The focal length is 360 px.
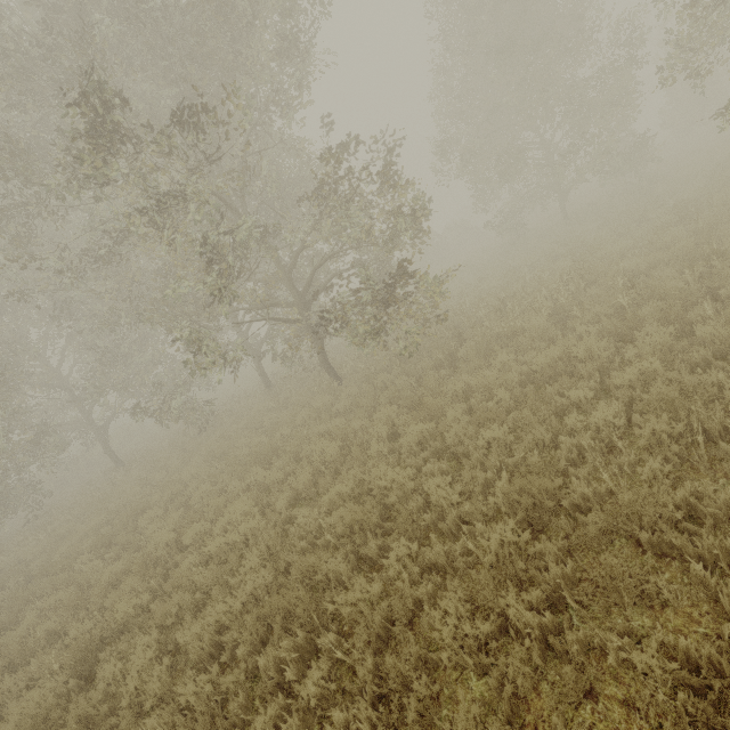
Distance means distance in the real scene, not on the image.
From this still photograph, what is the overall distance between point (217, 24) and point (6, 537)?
24511 millimetres

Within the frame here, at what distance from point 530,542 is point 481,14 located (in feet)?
67.9

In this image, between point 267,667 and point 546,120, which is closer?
point 267,667

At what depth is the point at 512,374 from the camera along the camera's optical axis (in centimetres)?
750

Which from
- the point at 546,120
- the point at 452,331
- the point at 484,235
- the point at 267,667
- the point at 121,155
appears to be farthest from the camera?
the point at 484,235

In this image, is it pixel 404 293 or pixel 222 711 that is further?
pixel 404 293

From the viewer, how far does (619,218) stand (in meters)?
14.6

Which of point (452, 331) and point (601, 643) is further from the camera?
point (452, 331)

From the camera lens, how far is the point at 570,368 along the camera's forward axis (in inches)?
272

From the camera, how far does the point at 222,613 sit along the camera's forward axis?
17.1ft

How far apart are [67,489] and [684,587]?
28.0 metres

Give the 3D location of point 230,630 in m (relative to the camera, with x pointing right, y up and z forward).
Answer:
(-1.91, -3.78, 5.20)

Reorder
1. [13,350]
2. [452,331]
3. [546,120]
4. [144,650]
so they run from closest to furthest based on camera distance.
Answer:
[144,650] → [452,331] → [13,350] → [546,120]

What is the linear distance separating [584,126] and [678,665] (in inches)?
902

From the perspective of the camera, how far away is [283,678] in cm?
427

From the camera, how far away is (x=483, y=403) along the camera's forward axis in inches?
280

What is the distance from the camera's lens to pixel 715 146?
1669 cm

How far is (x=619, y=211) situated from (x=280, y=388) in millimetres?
16781

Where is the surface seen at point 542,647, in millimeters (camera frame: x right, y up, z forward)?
(1579, -2514, 3250)

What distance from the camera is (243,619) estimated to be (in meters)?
4.80

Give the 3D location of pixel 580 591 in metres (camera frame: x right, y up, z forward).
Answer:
(1.94, -2.04, 3.29)

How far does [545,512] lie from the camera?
450 centimetres

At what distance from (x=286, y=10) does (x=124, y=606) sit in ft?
44.0
